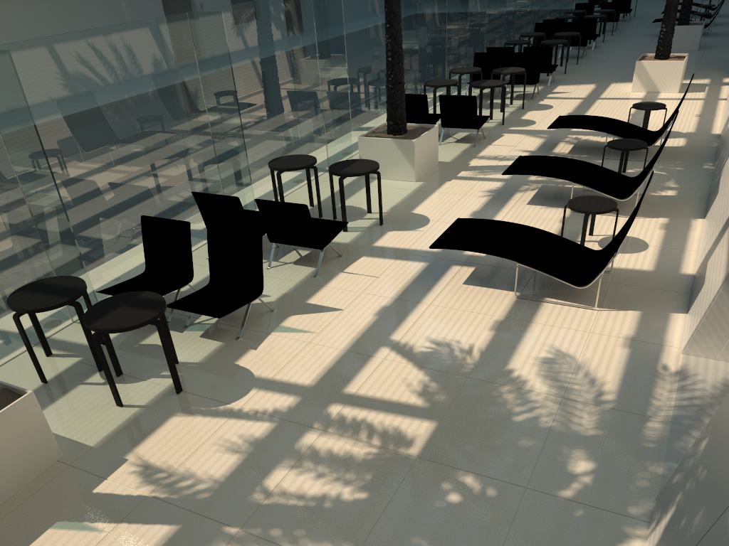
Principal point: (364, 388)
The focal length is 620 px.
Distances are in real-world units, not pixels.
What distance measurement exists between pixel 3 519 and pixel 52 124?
392 centimetres

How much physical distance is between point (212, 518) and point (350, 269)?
403 centimetres

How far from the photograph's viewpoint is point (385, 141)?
9.83 metres

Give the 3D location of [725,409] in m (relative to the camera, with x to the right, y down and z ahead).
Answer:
(2.00, 0.12, 3.43)

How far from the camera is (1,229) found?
19.2 feet

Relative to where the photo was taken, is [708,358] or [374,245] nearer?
[708,358]

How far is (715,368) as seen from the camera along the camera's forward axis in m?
5.33

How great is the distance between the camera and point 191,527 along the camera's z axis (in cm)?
424

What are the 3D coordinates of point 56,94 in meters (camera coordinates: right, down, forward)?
(-3.00, -2.86, 6.05)

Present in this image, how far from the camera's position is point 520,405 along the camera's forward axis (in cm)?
509

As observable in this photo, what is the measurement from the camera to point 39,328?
608 centimetres

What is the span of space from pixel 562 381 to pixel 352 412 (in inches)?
72.0

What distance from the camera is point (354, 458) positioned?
4.70 meters

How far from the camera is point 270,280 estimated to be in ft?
24.1

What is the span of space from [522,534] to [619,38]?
74.4 ft

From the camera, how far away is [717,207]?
7.30 metres

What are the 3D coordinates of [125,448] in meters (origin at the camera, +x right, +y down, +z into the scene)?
(-1.91, 0.48, 4.97)

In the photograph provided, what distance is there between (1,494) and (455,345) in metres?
3.95

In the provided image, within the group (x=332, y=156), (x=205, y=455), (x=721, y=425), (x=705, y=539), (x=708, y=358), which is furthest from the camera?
(x=332, y=156)

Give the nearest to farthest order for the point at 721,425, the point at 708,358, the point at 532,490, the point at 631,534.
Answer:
the point at 721,425 < the point at 631,534 < the point at 532,490 < the point at 708,358

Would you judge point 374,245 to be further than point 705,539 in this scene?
Yes

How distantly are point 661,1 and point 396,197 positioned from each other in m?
29.5
